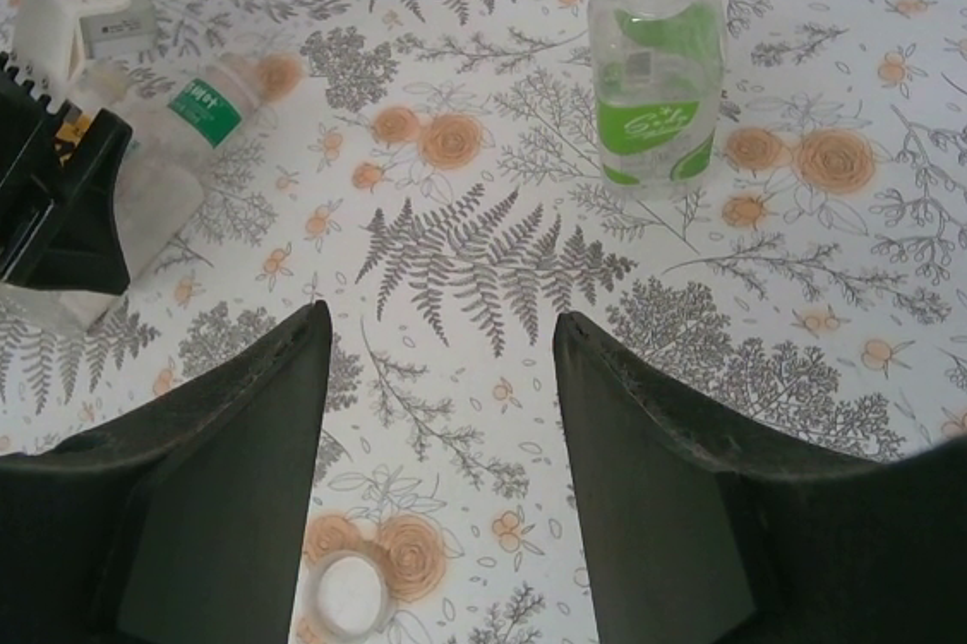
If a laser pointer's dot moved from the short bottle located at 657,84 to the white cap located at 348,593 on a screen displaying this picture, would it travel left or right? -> left
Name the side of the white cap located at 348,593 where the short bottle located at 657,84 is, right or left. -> right
